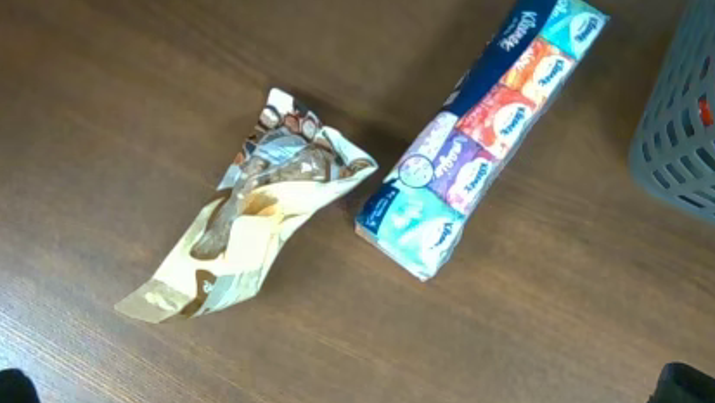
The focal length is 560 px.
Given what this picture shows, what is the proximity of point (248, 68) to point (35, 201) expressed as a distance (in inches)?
8.40

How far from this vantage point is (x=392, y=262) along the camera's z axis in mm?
473

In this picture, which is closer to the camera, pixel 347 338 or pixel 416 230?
pixel 416 230

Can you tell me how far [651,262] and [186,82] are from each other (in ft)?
1.433

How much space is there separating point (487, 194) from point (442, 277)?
0.272 ft

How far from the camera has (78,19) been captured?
51.5 centimetres

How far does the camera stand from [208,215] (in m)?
0.460

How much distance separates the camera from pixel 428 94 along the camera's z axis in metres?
0.506

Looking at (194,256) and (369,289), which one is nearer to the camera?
(194,256)

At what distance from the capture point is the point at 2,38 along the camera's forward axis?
50.9 cm

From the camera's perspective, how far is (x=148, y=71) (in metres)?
0.505

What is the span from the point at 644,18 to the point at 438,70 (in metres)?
0.208

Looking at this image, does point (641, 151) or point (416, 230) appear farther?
point (641, 151)

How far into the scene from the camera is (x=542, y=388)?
1.484 ft

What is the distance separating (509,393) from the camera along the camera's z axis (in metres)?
0.451

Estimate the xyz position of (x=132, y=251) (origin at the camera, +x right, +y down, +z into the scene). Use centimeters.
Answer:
(-18.6, 4.2, 47.0)

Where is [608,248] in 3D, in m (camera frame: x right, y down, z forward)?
(0.217, 0.040, 0.479)

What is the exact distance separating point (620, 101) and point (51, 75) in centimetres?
51.4

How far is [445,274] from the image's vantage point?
18.55 inches

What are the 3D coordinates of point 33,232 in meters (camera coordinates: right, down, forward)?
(-0.269, 0.026, 0.471)

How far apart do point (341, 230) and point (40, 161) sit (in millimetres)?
265
